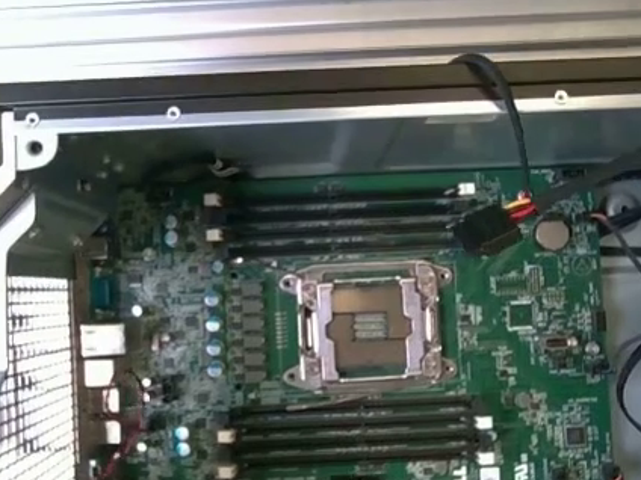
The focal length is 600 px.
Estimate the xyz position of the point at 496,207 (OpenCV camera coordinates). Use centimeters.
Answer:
(6.8, -1.2, 23.2)

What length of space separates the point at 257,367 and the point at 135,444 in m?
0.087

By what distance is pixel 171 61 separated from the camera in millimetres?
386

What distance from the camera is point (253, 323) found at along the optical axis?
35.1 cm

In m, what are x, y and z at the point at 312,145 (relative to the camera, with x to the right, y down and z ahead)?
(-0.004, -0.045, 0.285)

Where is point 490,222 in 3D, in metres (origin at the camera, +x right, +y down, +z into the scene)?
(0.065, -0.006, 0.228)

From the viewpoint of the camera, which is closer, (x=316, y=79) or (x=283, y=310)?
(x=316, y=79)

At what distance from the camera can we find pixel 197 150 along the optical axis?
0.962 ft

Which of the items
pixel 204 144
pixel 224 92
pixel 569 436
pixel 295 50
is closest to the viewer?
pixel 224 92

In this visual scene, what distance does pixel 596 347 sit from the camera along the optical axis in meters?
0.357

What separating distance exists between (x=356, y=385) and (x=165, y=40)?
250mm

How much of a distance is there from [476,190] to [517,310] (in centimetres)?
7.6

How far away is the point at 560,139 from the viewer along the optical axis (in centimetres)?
27.6

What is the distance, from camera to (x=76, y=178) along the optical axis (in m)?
0.265

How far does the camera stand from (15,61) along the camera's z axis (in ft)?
1.268

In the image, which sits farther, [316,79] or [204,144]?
[204,144]

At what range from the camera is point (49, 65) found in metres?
0.386

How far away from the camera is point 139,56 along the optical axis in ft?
1.268

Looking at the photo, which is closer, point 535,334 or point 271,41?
point 535,334

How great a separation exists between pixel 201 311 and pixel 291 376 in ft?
0.217

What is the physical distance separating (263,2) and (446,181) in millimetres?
165

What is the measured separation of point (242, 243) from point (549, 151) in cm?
17.8

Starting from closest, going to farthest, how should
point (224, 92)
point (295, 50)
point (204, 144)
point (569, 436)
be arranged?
point (224, 92) → point (204, 144) → point (569, 436) → point (295, 50)
